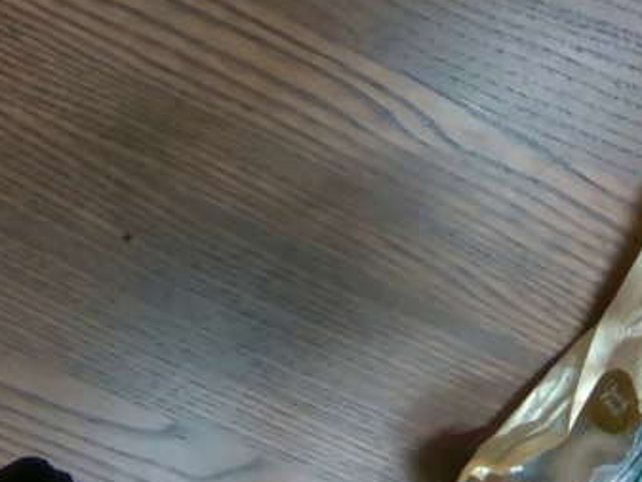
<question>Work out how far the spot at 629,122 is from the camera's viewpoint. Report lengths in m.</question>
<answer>0.219 m.</answer>
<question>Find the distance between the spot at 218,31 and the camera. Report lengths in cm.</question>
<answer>22.0 cm.</answer>
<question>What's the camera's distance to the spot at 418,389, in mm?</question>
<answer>246 mm.</answer>
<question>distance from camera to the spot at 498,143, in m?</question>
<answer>0.223 m.</answer>
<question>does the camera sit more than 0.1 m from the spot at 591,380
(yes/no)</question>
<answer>Yes.</answer>
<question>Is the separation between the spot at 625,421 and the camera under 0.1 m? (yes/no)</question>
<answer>No.</answer>
